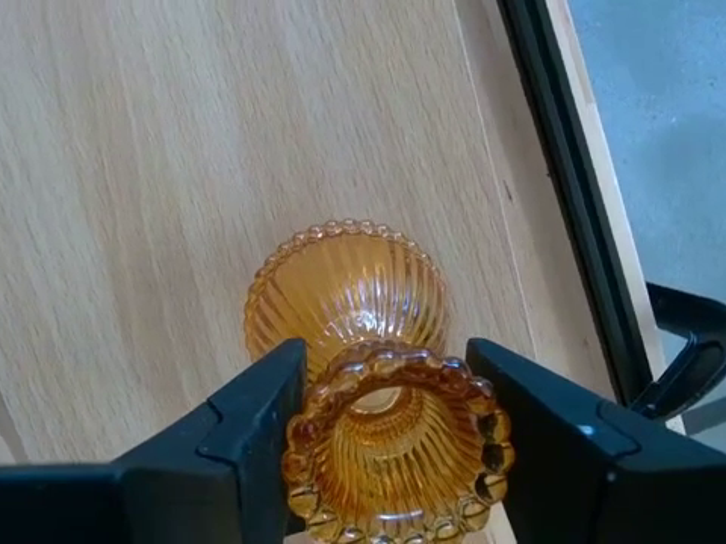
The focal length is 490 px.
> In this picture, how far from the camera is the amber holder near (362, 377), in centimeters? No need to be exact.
Approximately 9 centimeters
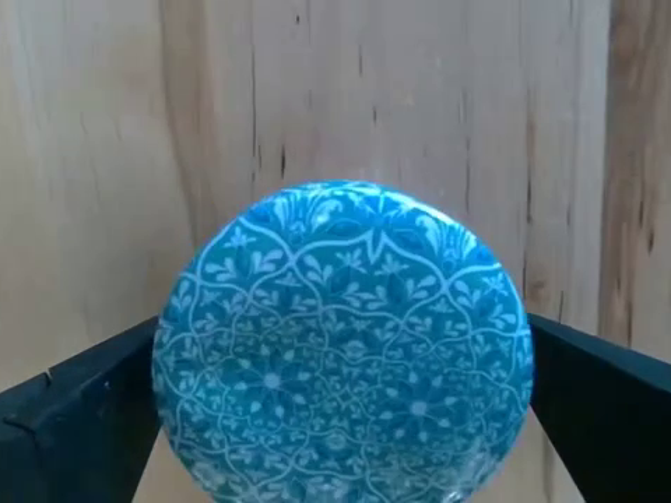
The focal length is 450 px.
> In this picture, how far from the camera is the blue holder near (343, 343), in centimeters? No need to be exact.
Approximately 7 centimeters
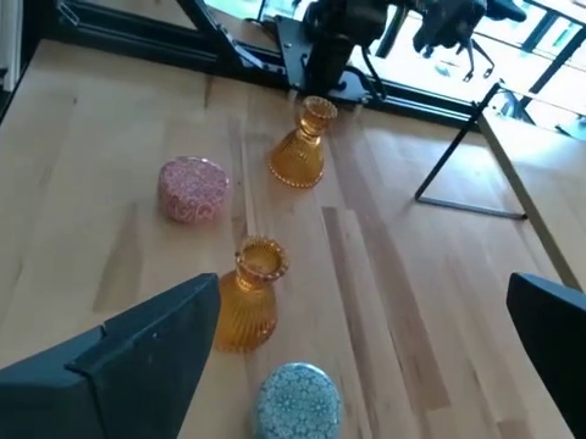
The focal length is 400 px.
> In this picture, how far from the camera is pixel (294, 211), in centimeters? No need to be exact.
Approximately 45 centimeters
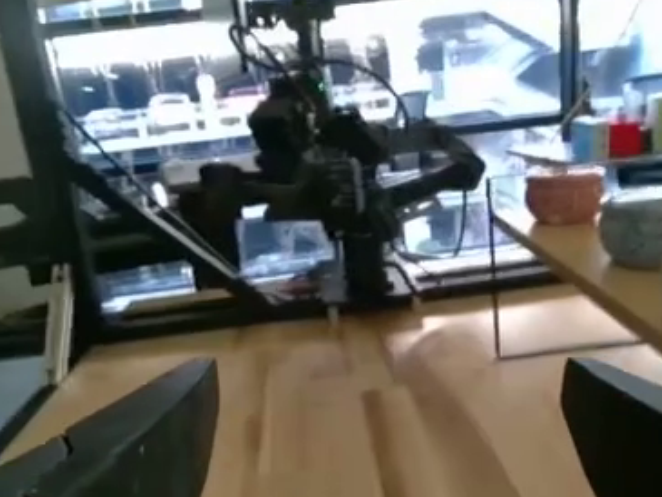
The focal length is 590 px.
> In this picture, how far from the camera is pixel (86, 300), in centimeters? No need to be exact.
Approximately 73 centimeters
